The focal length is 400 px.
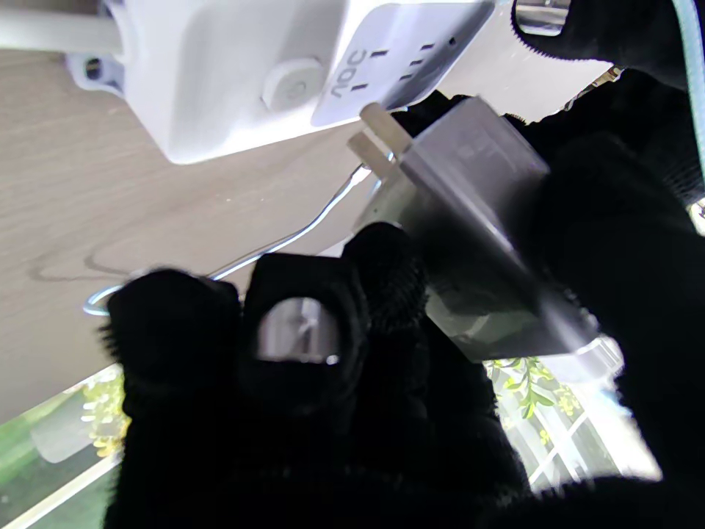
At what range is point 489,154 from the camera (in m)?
0.094

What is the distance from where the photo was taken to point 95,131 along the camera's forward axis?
4.49 inches

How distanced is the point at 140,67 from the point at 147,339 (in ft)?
0.188

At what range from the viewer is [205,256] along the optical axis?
27.7 centimetres

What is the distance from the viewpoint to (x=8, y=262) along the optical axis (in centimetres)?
14.3

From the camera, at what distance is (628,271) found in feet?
0.220

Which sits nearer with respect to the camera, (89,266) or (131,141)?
(131,141)

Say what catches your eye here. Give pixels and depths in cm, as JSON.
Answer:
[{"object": "power strip", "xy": [276, 66], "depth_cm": 9.3}]

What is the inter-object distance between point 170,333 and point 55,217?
106 mm

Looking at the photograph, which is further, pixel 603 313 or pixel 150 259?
pixel 150 259

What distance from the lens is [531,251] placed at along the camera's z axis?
90 mm

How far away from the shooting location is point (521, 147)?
0.317ft

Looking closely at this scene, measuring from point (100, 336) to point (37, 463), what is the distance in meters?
0.204

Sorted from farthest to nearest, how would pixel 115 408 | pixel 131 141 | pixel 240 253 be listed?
pixel 115 408 → pixel 240 253 → pixel 131 141

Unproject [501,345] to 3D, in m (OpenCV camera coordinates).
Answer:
(0.040, 0.022, 0.109)

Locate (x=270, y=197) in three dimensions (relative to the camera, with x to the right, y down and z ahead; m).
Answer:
(-0.051, -0.042, 0.251)

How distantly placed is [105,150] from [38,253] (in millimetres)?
60

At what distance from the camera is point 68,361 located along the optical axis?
0.966ft
